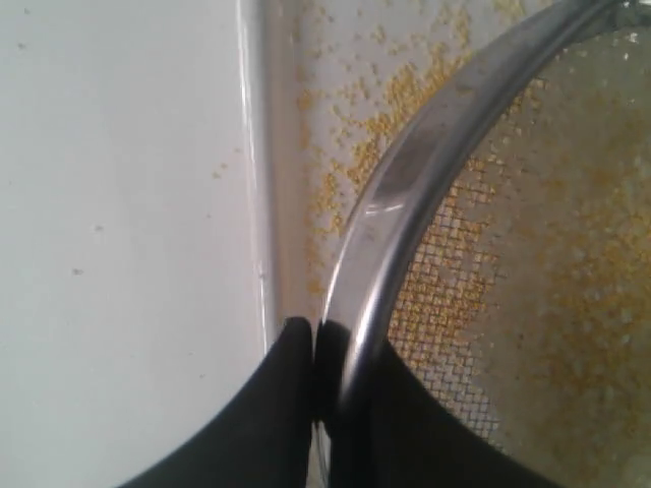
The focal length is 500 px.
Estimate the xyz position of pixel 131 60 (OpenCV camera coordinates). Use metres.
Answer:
(-0.061, -0.051, 0.159)

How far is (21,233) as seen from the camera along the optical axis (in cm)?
16.0

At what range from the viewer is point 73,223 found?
16.3 cm

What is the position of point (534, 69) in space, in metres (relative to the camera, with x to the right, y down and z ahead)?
(0.036, -0.026, 0.085)

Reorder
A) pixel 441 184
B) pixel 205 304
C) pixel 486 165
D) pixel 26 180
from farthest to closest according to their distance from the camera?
pixel 205 304
pixel 26 180
pixel 486 165
pixel 441 184

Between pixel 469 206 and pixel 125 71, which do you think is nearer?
pixel 469 206

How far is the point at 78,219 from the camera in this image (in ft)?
0.537

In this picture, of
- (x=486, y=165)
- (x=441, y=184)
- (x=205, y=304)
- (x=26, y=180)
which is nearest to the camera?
(x=441, y=184)

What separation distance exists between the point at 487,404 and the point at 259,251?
88 mm

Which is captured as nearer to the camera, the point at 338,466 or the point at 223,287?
the point at 338,466

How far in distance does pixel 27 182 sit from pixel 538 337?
15.7 cm

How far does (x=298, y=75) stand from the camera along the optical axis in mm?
170

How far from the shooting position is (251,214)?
176mm

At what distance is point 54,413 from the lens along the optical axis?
0.567 ft

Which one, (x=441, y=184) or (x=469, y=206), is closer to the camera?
(x=441, y=184)

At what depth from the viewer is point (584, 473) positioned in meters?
0.140

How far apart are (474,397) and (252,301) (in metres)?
0.084

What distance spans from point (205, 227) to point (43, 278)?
54 millimetres

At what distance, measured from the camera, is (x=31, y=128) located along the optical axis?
156 mm

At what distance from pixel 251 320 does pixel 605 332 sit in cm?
11.4

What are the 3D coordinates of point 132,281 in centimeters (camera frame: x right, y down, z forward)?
(-6.5, 2.0, 17.1)

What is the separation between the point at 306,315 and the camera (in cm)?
18.8

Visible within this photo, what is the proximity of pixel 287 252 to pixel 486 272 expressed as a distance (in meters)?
0.075
